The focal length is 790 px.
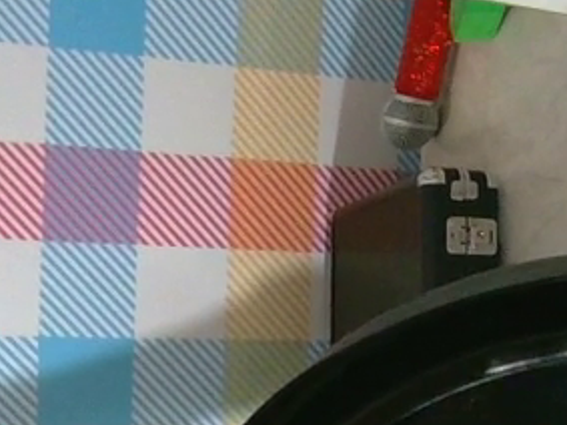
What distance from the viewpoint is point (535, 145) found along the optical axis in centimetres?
58.6

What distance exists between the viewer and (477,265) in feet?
1.946

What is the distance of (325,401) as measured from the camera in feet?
0.263

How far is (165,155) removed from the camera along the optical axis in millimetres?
743

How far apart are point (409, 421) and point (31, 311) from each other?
0.650m

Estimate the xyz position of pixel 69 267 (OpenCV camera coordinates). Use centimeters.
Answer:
(-19.6, 5.1, 70.6)

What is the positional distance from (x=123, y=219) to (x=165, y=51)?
16.2cm

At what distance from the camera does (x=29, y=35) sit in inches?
27.87

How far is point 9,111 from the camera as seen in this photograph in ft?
2.290

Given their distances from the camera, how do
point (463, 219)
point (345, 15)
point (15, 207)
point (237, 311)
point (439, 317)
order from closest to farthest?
1. point (439, 317)
2. point (463, 219)
3. point (15, 207)
4. point (237, 311)
5. point (345, 15)

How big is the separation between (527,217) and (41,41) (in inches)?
17.44

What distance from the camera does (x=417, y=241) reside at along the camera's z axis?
0.596 meters

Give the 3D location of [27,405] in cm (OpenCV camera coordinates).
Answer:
(-23.2, 17.5, 68.6)

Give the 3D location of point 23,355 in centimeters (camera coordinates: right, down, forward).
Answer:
(-23.5, 12.9, 68.7)

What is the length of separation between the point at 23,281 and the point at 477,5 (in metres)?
0.441

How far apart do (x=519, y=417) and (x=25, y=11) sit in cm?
69.6

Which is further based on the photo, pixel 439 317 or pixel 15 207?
pixel 15 207

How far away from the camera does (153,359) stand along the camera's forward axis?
2.383 ft

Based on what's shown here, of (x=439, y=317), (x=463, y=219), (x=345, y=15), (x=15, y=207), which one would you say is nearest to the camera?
(x=439, y=317)

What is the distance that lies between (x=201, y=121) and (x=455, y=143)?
0.236 meters

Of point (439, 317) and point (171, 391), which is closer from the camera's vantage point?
point (439, 317)

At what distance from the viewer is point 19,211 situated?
695 millimetres

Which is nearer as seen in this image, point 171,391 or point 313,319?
point 171,391
